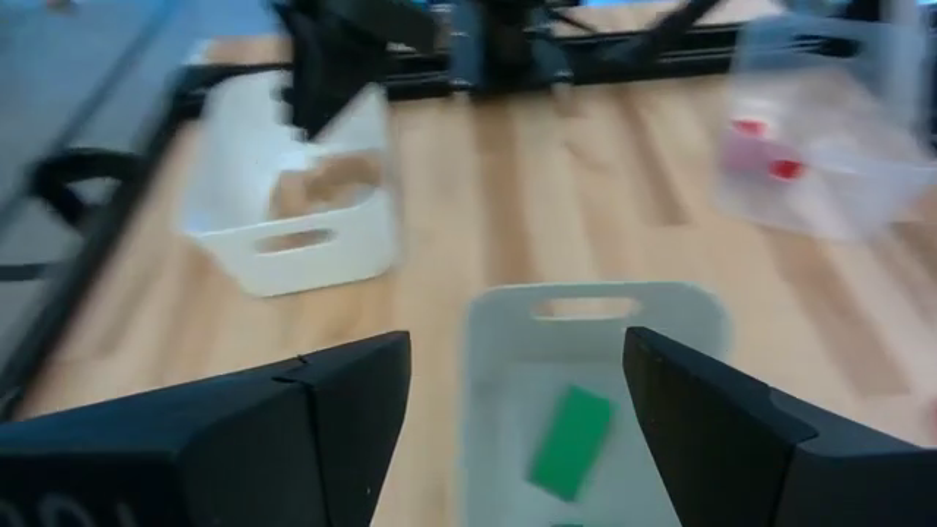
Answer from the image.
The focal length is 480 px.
**Estimate the actual length of the green block at (571, 447). A rough figure will do. Say it as you would aloud.**
six centimetres

**How wide is the green block at (571, 447) from the gripper's point of view? A rough figure will do. Say it as you would aloud.**
three centimetres

